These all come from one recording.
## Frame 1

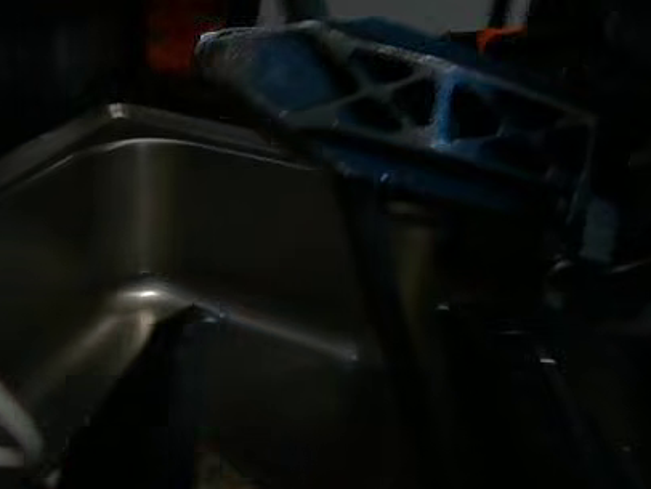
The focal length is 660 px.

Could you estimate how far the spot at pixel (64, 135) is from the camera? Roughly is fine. It's 0.55 meters away.
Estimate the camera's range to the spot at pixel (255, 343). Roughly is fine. Somewhere near 0.63 meters.
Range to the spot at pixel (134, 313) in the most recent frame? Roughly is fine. Its depth is about 0.61 meters.
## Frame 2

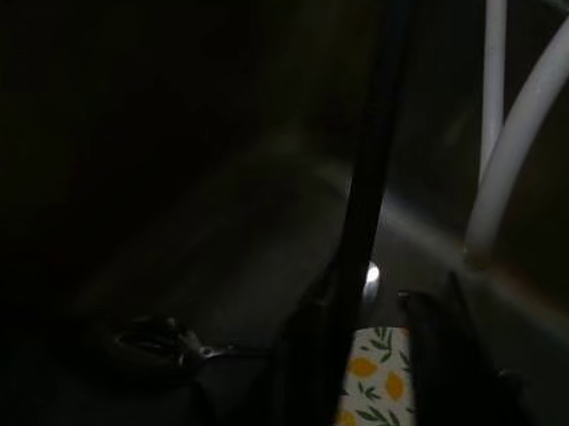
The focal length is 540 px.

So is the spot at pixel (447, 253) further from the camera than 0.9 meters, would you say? no
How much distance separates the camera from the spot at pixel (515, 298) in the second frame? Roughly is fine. 0.36 meters from the camera.
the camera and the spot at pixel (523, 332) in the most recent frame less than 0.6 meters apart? yes
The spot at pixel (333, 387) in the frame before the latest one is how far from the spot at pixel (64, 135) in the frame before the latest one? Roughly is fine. Around 0.33 meters, point to point.
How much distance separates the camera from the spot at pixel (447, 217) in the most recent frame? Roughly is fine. The spot at pixel (447, 217) in the most recent frame sits about 0.37 meters away.
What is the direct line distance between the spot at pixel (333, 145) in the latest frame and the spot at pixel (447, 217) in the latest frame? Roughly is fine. About 0.09 meters.
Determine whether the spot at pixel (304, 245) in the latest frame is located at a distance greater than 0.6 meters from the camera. no
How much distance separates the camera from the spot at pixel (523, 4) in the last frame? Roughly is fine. Approximately 0.28 meters.
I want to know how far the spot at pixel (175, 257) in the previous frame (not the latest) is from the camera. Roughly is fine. I'd say 0.62 meters.
